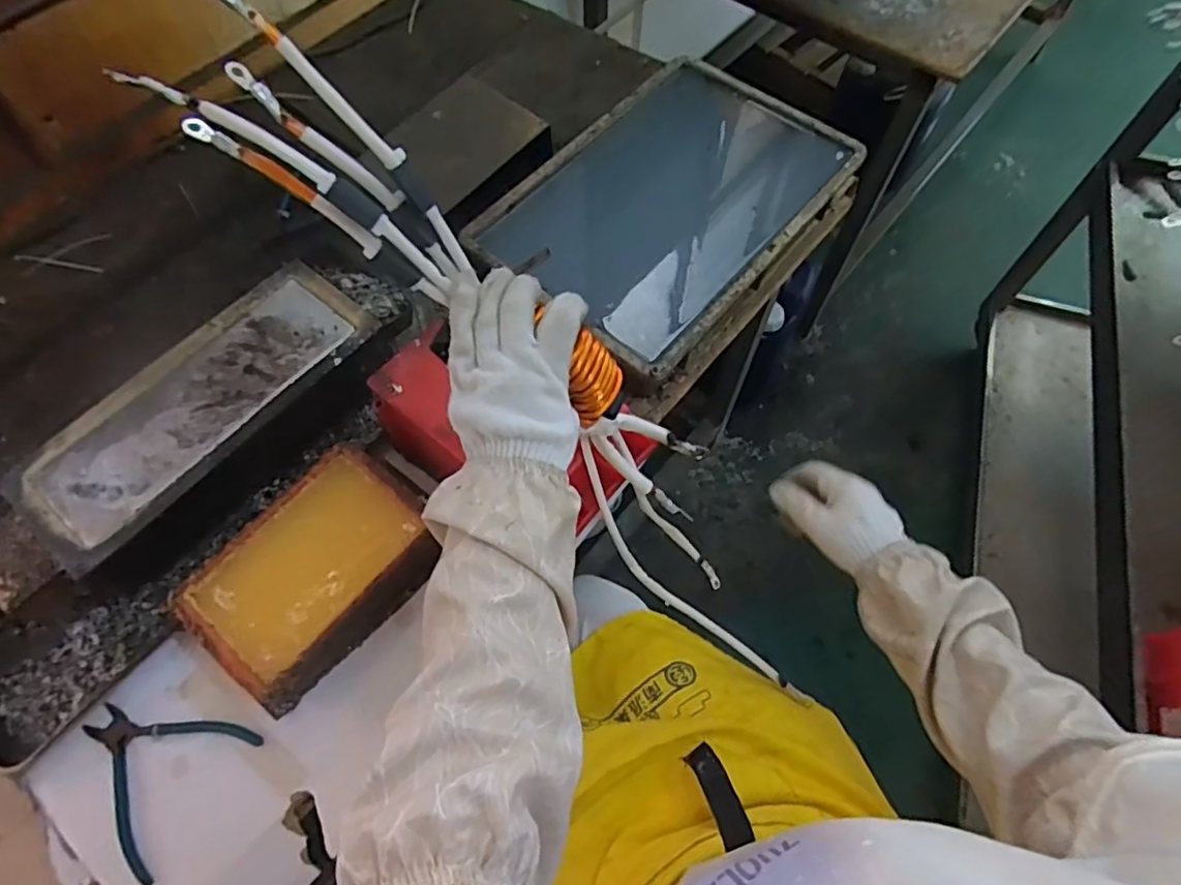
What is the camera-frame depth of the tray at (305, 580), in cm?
58.8
